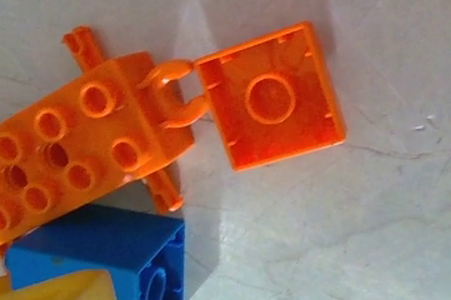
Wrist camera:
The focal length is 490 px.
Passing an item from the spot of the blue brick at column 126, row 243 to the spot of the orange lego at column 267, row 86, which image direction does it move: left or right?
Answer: right
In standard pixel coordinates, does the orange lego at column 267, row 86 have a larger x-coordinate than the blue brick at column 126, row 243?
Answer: yes
